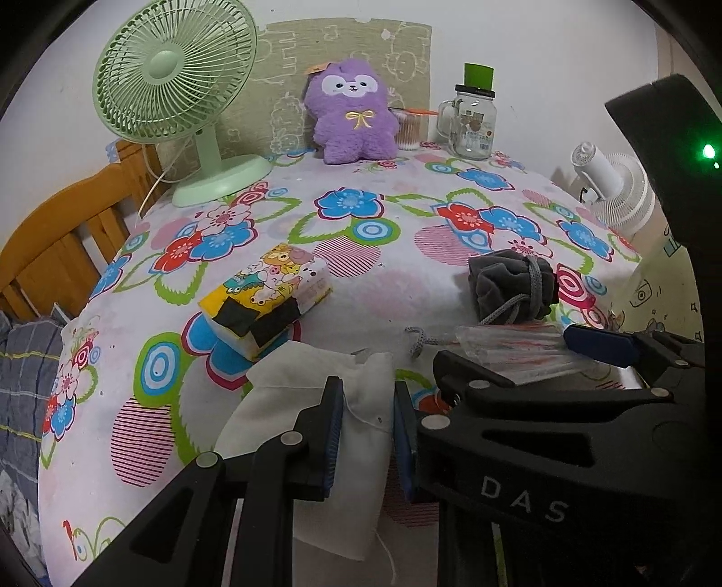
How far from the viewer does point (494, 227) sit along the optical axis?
24.9cm

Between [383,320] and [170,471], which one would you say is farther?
[383,320]

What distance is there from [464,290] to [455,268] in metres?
0.024

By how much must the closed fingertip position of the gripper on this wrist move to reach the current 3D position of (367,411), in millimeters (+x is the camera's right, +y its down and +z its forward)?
(2, 4, -23)

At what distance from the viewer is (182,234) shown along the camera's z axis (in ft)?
0.870

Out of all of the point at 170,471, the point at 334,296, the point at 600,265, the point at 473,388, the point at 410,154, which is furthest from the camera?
the point at 410,154

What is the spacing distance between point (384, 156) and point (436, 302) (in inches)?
12.55

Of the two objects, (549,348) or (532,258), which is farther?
(532,258)

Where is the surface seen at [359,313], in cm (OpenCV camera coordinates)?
(-0.3, -0.2, 17.5)

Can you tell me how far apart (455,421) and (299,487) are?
0.044m

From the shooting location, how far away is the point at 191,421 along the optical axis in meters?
0.124

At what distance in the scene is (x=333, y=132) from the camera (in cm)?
35.2

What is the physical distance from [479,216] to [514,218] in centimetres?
4.7

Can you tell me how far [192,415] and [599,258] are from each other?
1.269 ft

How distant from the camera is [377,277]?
0.197 meters

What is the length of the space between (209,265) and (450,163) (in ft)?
1.268

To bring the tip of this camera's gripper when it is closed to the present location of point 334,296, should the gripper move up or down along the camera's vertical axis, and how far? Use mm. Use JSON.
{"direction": "up", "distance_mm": 48}

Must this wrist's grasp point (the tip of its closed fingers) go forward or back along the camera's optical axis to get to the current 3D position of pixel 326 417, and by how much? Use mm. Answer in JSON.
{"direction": "back", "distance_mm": 42}

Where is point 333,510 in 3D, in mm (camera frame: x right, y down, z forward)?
(-10, 66, 77)

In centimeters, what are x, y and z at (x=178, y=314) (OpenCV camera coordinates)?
(-14.1, -0.1, 17.7)

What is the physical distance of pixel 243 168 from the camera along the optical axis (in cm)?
35.0

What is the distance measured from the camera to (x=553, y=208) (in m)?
0.297

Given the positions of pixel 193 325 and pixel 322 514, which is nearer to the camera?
pixel 322 514

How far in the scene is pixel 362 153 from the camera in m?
0.382

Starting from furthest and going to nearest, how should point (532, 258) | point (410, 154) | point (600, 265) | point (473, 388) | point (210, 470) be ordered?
point (410, 154)
point (600, 265)
point (532, 258)
point (473, 388)
point (210, 470)

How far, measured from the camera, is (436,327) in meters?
0.166

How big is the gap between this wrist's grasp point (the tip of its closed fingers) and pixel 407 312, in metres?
0.063
